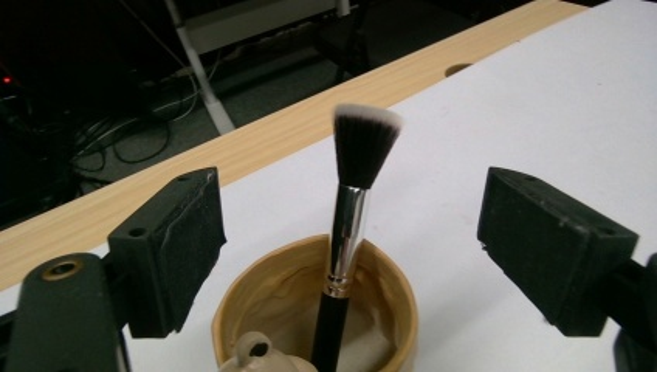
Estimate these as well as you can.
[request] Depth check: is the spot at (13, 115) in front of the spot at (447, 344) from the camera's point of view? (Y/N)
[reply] N
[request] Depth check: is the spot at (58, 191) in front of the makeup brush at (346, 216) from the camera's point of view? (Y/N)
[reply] N
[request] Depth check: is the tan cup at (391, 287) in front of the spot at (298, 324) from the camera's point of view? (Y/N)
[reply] Y
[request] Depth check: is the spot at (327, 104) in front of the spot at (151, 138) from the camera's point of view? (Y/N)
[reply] Y
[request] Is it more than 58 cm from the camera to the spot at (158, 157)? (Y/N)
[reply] Y
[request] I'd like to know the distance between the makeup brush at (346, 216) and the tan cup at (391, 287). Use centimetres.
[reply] 3.5 cm
